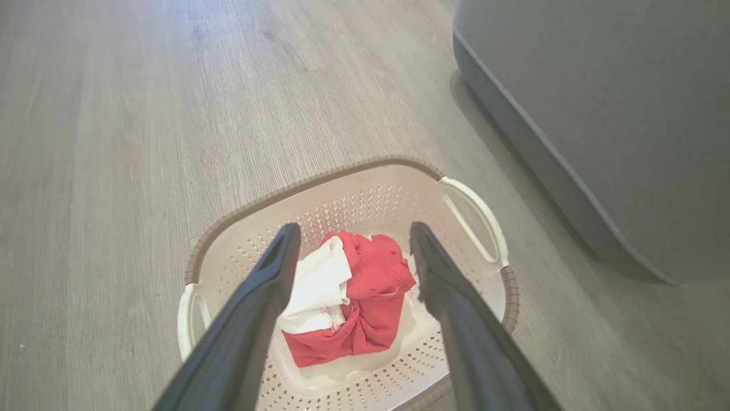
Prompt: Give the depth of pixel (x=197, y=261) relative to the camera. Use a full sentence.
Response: Measured from the camera, pixel (x=197, y=261) is 25.9cm away.

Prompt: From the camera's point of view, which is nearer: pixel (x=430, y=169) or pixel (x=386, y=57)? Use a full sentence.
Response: Depth-wise, of pixel (x=430, y=169) and pixel (x=386, y=57), the nearer is pixel (x=430, y=169).

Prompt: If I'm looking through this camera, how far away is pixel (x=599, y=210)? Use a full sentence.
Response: From the viewpoint of this photo, pixel (x=599, y=210) is 34.3cm away.

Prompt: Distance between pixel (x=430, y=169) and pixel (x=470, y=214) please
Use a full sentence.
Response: The straight-line distance between pixel (x=430, y=169) and pixel (x=470, y=214) is 6.6cm.

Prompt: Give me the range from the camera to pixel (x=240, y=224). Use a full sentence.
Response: Pixel (x=240, y=224) lies at roughly 28.6cm from the camera.

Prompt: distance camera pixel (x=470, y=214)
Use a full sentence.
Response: From the lens, pixel (x=470, y=214) is about 30.1cm away.

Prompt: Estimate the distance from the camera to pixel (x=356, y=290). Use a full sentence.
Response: The depth at pixel (x=356, y=290) is 30.1cm.

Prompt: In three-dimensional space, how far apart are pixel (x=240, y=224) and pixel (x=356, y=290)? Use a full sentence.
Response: The segment joining pixel (x=240, y=224) and pixel (x=356, y=290) has a length of 13.9cm.

